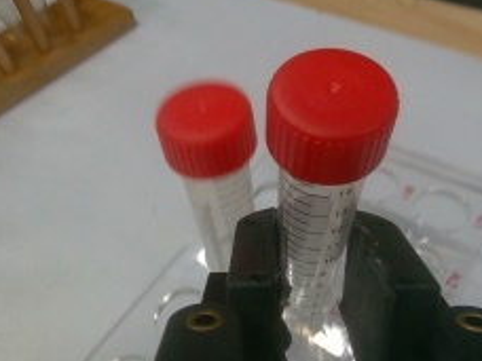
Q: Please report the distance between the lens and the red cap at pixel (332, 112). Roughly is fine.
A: 2 in.
